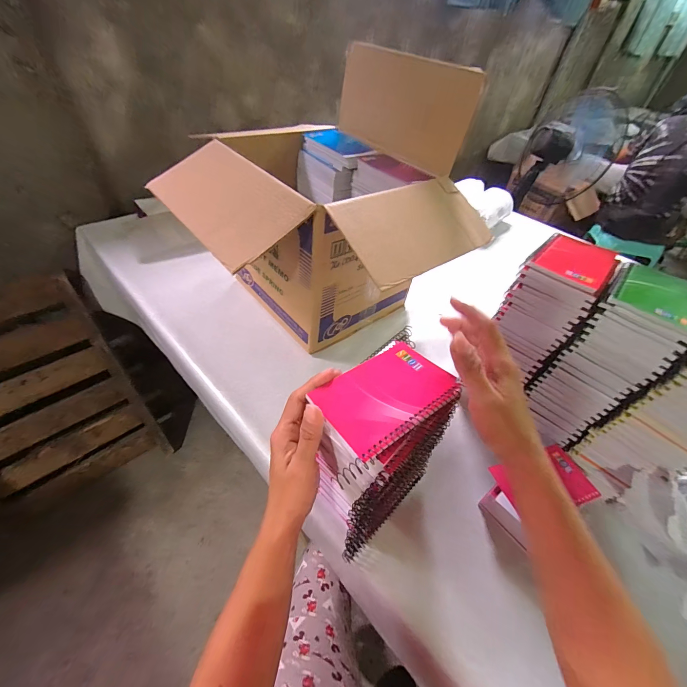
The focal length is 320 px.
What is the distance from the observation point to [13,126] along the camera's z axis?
72.8 cm

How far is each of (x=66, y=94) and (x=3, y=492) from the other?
1.105 metres

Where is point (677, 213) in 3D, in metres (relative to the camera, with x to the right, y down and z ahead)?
(1.523, -0.592, 1.473)

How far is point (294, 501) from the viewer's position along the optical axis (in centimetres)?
27.7

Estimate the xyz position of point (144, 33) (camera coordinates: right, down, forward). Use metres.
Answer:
(-0.493, -0.769, 0.802)

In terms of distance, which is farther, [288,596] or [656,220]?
[656,220]

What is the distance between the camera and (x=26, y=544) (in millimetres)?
990

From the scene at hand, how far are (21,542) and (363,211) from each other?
4.562ft

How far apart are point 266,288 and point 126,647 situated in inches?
42.11

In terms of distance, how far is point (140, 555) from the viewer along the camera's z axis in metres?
1.033

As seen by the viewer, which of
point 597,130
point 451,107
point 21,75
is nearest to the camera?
point 451,107

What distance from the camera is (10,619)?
3.024 ft

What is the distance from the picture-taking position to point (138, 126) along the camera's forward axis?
0.890m

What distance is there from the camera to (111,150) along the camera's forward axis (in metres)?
0.875

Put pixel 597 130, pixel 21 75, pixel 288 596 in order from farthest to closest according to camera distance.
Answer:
pixel 597 130 → pixel 21 75 → pixel 288 596

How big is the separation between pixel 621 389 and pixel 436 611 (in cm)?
35.3

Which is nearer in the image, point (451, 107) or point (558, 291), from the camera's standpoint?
point (558, 291)

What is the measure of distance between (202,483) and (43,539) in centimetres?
47.3

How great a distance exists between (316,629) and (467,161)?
2422 mm

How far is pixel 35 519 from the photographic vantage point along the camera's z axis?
39.91 inches

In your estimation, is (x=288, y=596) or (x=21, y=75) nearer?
(x=288, y=596)

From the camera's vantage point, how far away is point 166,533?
1076 mm

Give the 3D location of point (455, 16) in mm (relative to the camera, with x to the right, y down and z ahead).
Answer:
(464, -1349, 1333)
